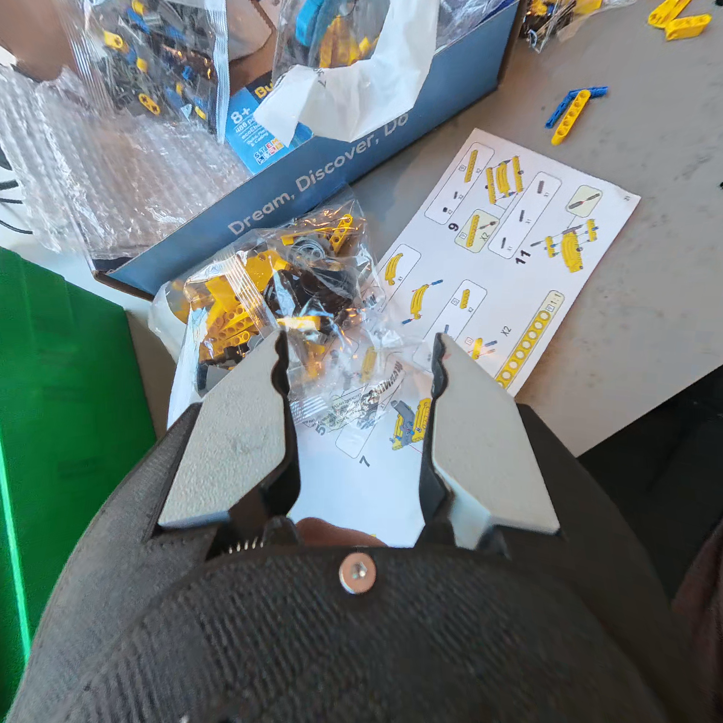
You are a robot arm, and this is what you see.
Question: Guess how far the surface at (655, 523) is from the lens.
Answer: about 264 millimetres

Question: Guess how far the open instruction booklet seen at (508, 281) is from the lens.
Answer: about 210 millimetres

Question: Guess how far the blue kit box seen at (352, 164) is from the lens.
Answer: about 225 millimetres

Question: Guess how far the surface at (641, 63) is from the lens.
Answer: about 221 millimetres

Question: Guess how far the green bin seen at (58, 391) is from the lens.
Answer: about 179 millimetres

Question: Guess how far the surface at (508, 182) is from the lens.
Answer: about 224 millimetres

